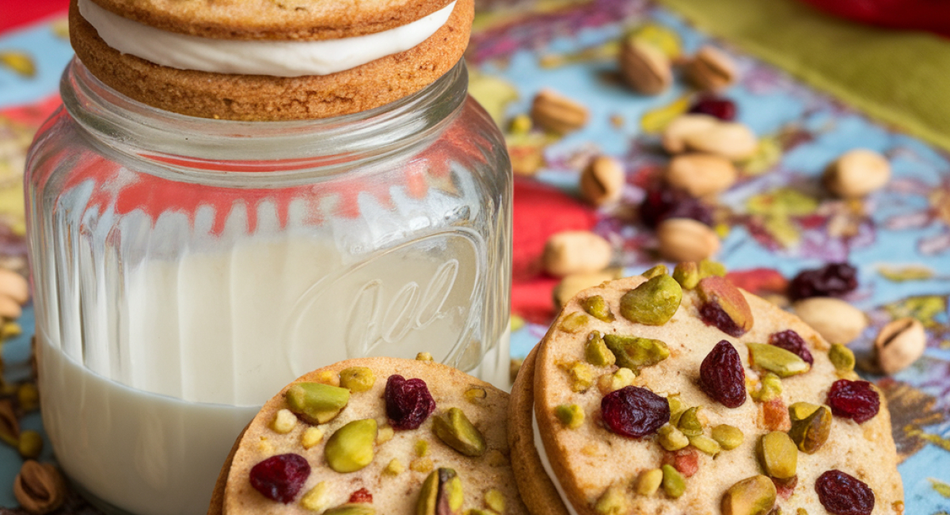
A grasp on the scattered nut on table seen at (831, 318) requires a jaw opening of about 9mm.
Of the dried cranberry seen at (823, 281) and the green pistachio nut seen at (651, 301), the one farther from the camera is the dried cranberry.
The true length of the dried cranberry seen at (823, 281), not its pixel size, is 15mm.
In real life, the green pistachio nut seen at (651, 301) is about 11mm long.
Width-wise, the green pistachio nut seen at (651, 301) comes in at 8mm.
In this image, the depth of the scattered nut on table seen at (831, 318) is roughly 335mm.
